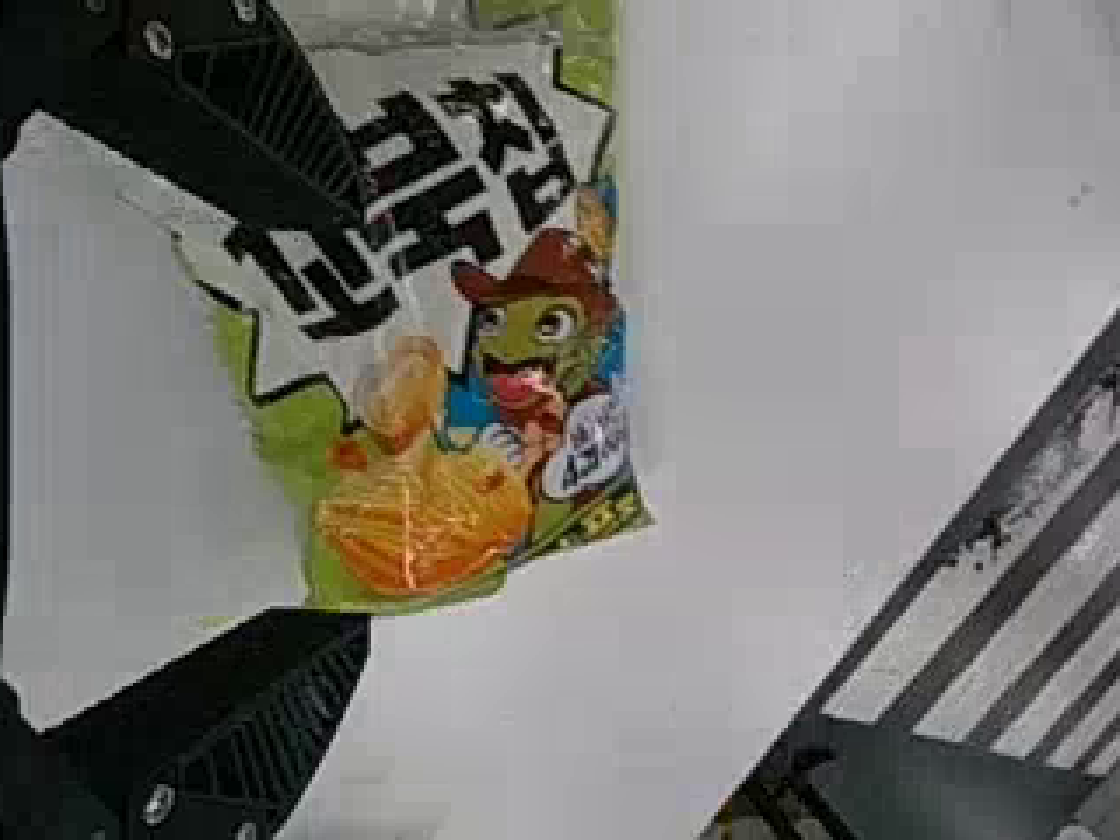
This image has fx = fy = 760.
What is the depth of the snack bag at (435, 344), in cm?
28.3
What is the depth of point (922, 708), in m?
2.85
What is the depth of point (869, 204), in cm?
39.3
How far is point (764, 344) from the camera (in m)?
0.41
